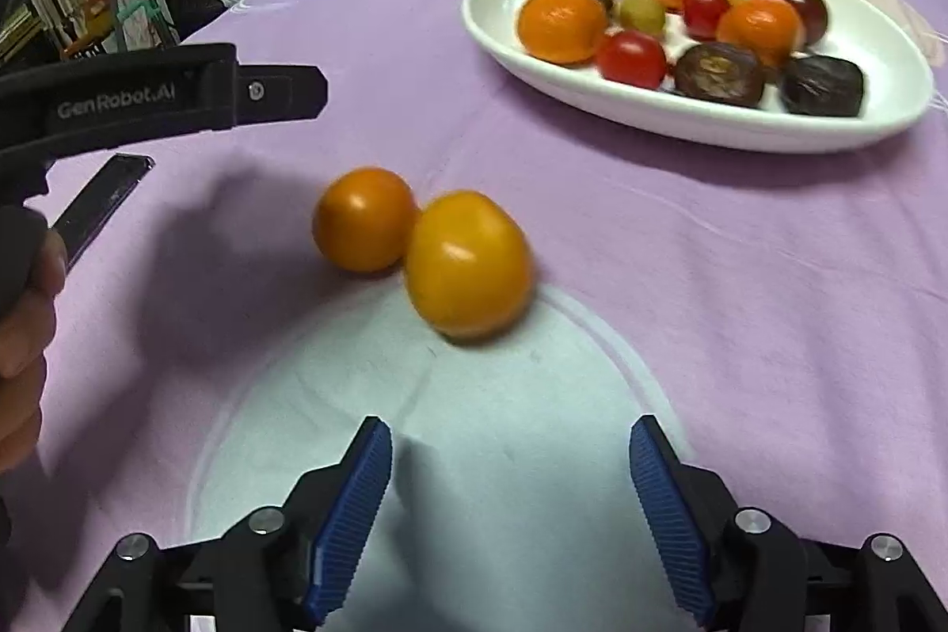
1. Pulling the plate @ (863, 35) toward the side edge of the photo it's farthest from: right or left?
Left.
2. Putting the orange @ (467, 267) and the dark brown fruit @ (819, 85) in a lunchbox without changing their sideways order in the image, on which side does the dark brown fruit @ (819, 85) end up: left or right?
Right.
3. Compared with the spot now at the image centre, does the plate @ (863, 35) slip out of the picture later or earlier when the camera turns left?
Earlier.
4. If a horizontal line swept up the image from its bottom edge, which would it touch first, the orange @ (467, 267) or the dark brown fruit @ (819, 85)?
The orange.
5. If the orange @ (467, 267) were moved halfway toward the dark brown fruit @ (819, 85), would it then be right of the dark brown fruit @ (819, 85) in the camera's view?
No.
